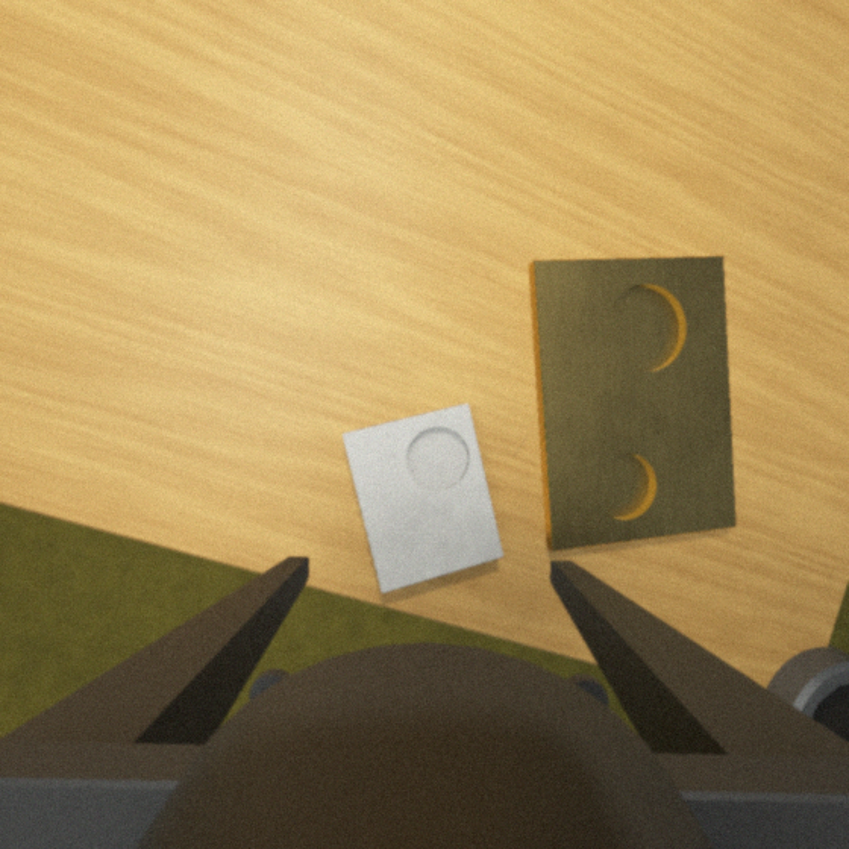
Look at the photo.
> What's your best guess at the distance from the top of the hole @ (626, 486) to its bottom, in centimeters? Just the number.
0.6
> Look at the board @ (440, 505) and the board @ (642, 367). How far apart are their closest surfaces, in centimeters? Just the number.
3.1
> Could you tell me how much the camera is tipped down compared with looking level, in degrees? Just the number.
81
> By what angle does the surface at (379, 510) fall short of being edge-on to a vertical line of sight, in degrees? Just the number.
90
